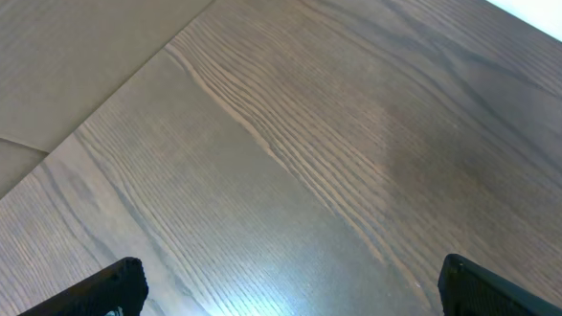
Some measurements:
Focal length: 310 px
How much distance separates the camera from the point at (62, 132) (millimetres)?
Its depth is about 480 mm.
Out of the point at (427, 300) and the point at (286, 113), which one is the farther away?
The point at (286, 113) is more distant.
I'd like the distance from the camera to the point at (418, 187). In millimetres, please.
366 mm, roughly.
which of the point at (428, 310) and the point at (380, 34) does the camera see from farther away
the point at (380, 34)
How much distance separates the camera from the point at (55, 269) (millimetres)?
I'd estimate 427 mm.
